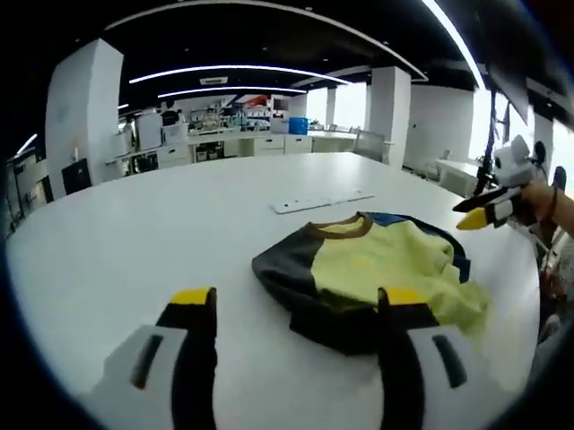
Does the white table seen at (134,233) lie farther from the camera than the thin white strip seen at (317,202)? No
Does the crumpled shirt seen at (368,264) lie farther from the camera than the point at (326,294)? Yes
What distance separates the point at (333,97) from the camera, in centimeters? 523.7 centimeters
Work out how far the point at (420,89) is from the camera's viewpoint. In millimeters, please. 3258 millimeters
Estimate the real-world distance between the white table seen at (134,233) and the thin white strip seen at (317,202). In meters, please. 0.420 meters
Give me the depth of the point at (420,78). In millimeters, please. 2995 millimeters
